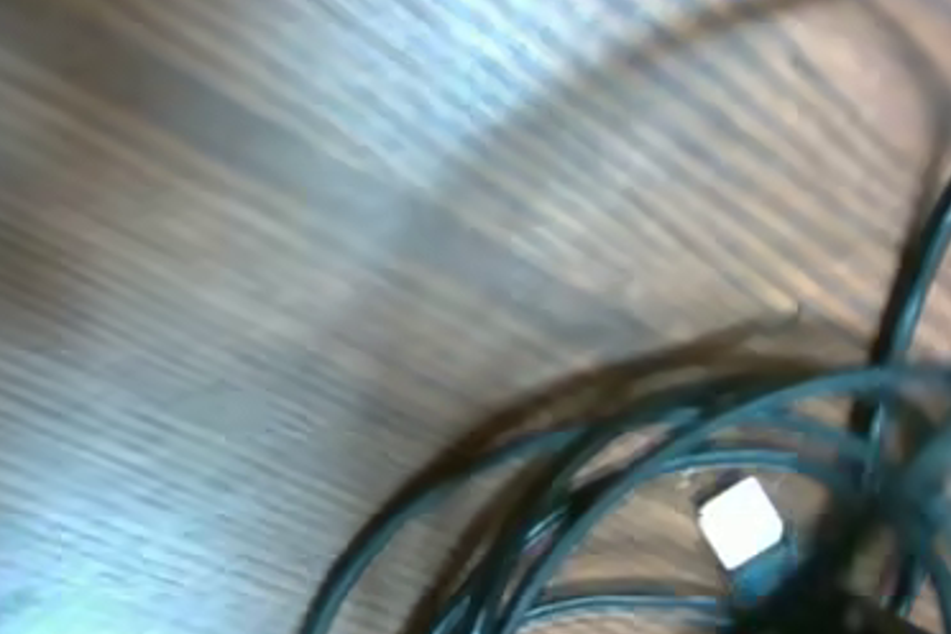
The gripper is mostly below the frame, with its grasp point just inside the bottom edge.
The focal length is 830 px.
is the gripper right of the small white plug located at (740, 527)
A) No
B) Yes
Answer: A
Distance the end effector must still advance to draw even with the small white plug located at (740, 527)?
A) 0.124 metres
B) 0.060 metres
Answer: B
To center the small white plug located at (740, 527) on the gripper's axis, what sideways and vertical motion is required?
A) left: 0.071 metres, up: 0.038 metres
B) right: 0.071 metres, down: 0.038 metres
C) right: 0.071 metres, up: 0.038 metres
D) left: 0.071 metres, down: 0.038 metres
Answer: B
